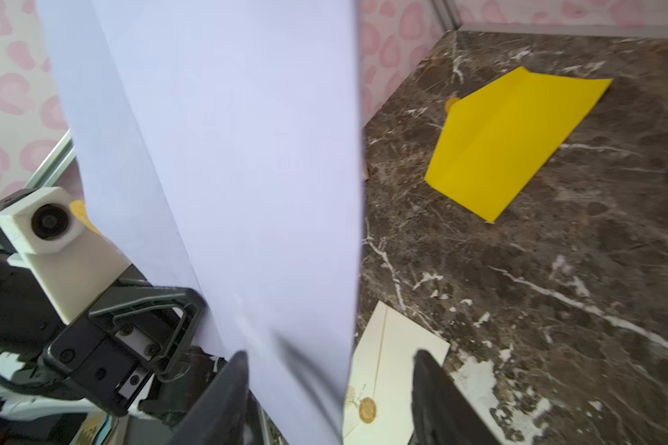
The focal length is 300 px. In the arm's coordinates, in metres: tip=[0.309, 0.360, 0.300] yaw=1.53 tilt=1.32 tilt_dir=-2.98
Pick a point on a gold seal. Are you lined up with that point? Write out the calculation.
Gold seal: pixel (368, 405)
Going straight down, the gripper lands: below the picture
Error right in the picture ~ -0.158 m
Error up in the picture ~ 0.064 m
Picture right, in the arm's axes = (cos(yaw), sin(yaw)) = (cos(1.53), sin(1.53)) = (0.041, 0.999)
Picture up, in the arm's axes = (-sin(yaw), cos(yaw)) = (-0.999, 0.041)
Move = error right * picture right + error up * picture up = -0.158 * (0.041, 0.999) + 0.064 * (-0.999, 0.041) = (-0.070, -0.155) m
New position = tip + move = (0.309, 0.360) + (-0.070, -0.155) = (0.239, 0.205) m
Distance to move = sqrt((-0.070)**2 + (-0.155)**2) = 0.170 m
Lined up (within 0.02 m)? 0.170 >= 0.02, so no
